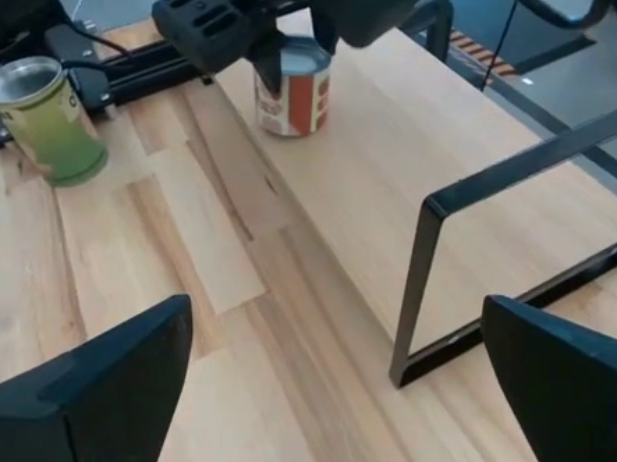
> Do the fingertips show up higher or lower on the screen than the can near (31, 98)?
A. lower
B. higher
A
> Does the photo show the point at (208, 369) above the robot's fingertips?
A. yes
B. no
B
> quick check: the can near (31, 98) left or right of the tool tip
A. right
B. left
B
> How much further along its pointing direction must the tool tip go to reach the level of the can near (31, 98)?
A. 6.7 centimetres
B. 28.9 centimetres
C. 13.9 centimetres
B
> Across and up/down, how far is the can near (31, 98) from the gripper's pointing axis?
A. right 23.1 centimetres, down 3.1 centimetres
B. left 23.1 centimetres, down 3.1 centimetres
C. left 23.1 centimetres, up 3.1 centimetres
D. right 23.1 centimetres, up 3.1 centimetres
C
